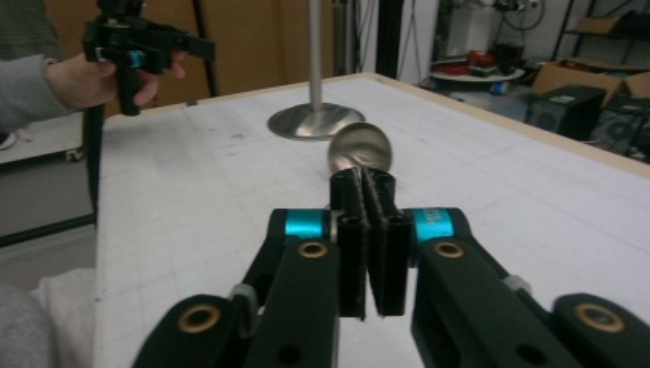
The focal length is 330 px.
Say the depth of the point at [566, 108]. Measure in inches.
55.8 inches
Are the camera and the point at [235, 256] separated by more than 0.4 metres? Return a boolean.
false
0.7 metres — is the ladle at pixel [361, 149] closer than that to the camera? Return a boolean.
true
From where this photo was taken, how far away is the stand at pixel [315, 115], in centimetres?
49.5 centimetres
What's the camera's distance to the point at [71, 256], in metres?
1.171 metres
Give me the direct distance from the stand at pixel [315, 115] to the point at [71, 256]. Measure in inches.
46.0 inches
